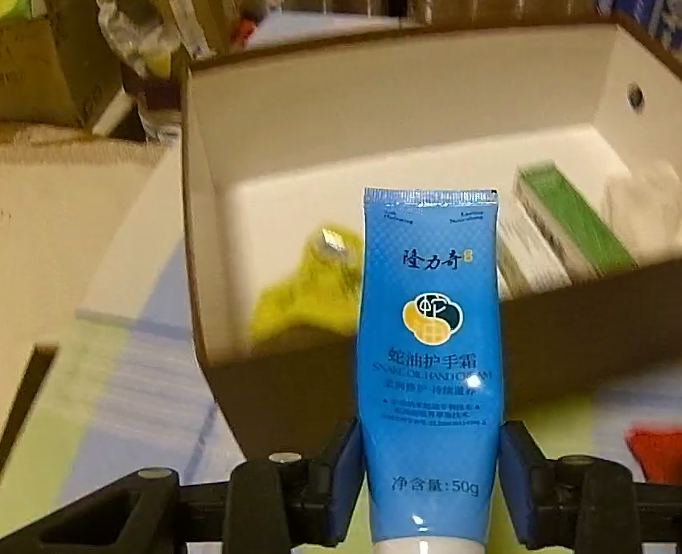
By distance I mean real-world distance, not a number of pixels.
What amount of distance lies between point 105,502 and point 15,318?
2.659ft

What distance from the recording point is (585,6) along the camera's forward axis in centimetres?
139.9

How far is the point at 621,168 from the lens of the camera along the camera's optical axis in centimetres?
46.5

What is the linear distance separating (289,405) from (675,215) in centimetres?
29.3

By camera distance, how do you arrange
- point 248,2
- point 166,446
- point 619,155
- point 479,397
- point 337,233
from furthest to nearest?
point 248,2 → point 619,155 → point 337,233 → point 166,446 → point 479,397

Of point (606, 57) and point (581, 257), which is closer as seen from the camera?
point (581, 257)

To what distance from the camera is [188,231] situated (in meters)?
0.28

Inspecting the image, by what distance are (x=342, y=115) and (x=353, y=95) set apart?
19mm

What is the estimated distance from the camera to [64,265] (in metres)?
0.83

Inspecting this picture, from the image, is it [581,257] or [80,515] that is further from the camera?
[581,257]

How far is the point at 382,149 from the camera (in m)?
0.48

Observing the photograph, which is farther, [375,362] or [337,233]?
[337,233]

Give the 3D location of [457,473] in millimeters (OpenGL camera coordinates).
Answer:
(29, -50, -146)

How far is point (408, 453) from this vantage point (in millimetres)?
150

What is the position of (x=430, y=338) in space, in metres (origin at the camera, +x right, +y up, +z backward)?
(0.025, -0.017, -0.166)

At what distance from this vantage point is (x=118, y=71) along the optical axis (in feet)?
3.96

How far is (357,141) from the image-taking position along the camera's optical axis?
466 mm

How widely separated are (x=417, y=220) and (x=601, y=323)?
0.459ft

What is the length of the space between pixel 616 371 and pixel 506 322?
0.12 meters

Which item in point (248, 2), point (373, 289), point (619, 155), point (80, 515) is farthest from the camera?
point (248, 2)

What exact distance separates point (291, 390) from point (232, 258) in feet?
0.63

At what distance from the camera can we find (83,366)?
1.217ft

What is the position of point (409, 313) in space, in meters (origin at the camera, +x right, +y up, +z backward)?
(0.020, -0.010, -0.171)
